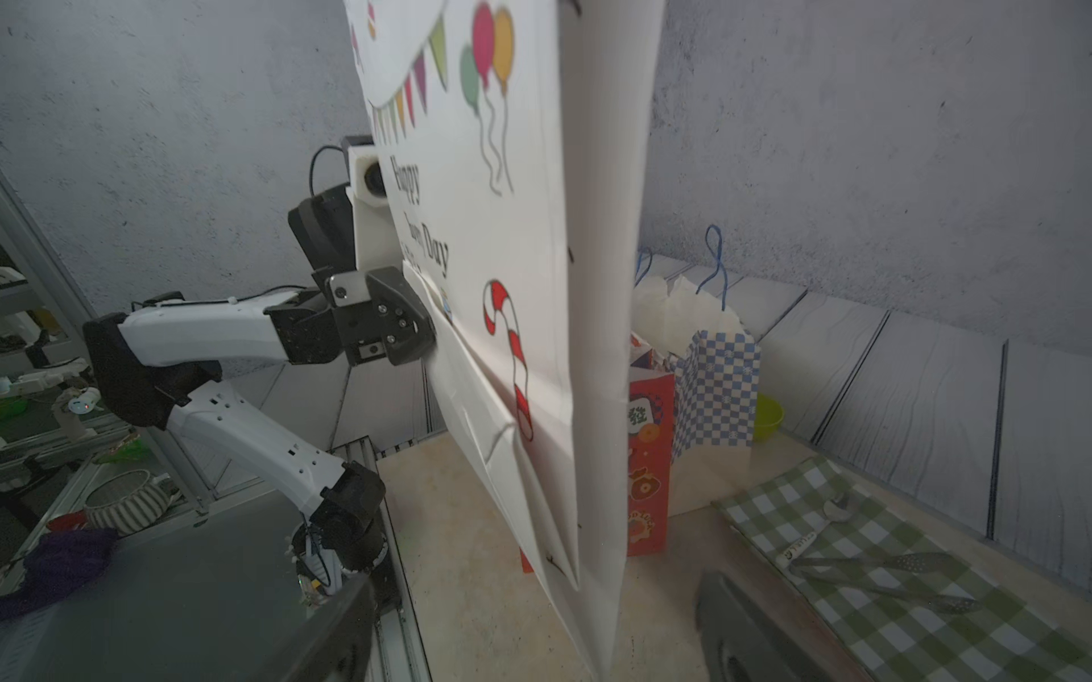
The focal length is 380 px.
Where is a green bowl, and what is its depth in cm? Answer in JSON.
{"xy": [768, 410], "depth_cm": 70.1}
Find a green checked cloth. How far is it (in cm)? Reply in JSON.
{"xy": [942, 647], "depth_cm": 39.8}
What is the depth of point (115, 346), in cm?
39.0
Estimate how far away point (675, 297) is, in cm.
69.1
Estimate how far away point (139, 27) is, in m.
0.462
